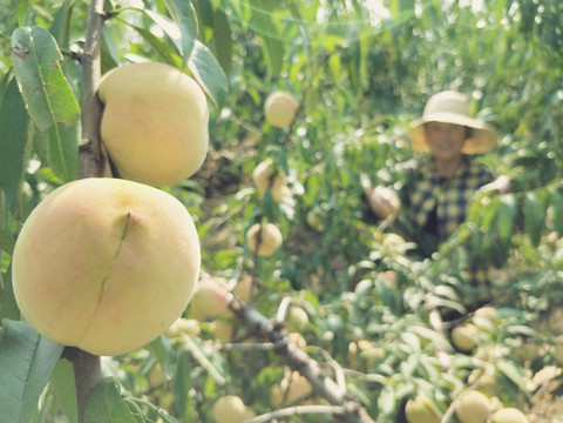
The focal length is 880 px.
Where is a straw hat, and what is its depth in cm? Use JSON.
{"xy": [453, 115], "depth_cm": 356.6}
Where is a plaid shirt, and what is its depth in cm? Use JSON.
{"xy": [441, 195], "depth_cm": 369.2}
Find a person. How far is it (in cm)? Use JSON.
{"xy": [441, 175], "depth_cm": 382.6}
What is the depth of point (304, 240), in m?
3.680
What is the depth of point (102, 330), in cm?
133.9
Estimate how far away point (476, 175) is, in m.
3.763
